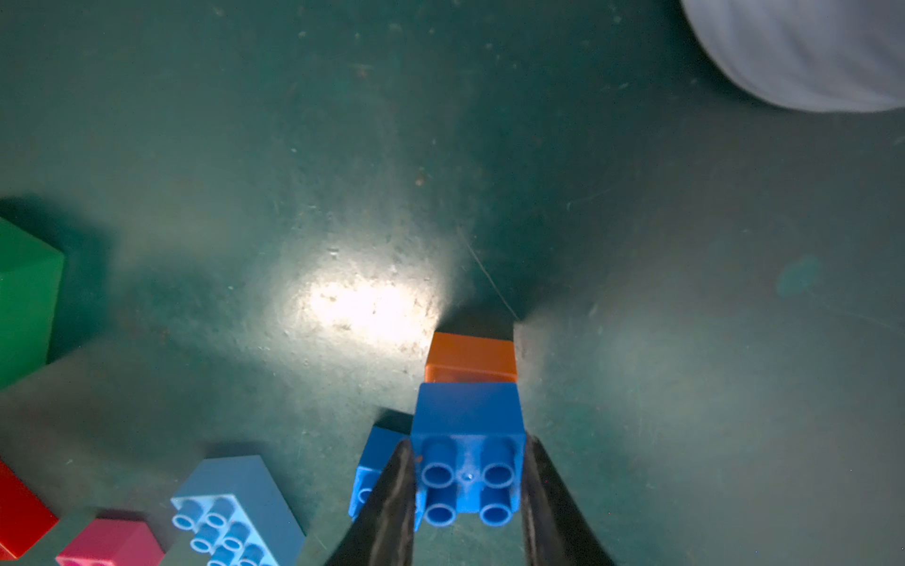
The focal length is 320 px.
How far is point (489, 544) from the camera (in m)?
0.18
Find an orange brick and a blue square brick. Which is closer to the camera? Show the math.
Orange brick: at (471, 357), depth ~ 11.5 cm
Blue square brick: at (468, 426), depth ~ 8.9 cm
Depths: 8.9 < 11.5
Answer: blue square brick
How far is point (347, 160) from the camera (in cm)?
10.6
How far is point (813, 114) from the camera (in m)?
0.09
